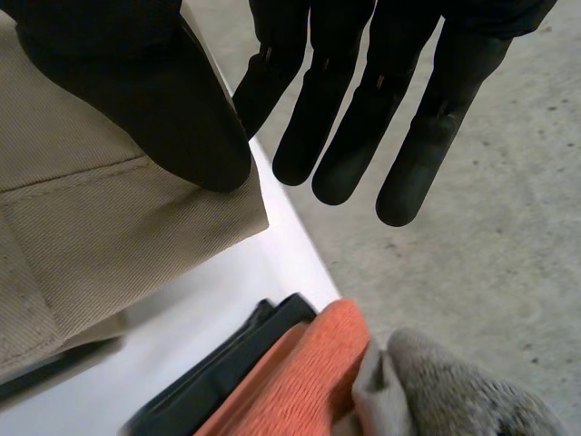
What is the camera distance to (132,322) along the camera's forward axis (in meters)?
0.207

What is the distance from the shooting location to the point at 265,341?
0.247m

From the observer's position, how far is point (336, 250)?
56.5 centimetres

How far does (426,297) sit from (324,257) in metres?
0.163

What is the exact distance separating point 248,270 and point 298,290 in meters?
0.106

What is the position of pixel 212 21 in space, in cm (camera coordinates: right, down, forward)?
(-12.0, -31.3, 57.4)

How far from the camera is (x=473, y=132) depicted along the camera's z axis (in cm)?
48.2

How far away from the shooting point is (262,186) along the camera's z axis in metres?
0.499

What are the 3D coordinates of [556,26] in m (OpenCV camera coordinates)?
(0.333, -0.232, 0.438)

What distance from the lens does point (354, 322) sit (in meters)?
0.252

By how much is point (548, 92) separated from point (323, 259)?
37.6cm

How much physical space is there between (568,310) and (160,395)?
0.529 meters

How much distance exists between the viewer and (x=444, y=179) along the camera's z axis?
0.502m

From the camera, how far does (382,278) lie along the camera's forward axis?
548 millimetres

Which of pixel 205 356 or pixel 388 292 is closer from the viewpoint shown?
pixel 205 356

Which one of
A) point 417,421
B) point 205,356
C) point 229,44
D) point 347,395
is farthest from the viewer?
point 229,44

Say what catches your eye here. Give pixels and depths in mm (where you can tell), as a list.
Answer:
- orange towel [282,382]: 174 mm
- grey towel [454,400]
- black cloth [228,372]: 208 mm
- shorts [83,236]

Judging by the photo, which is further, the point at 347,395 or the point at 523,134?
the point at 523,134
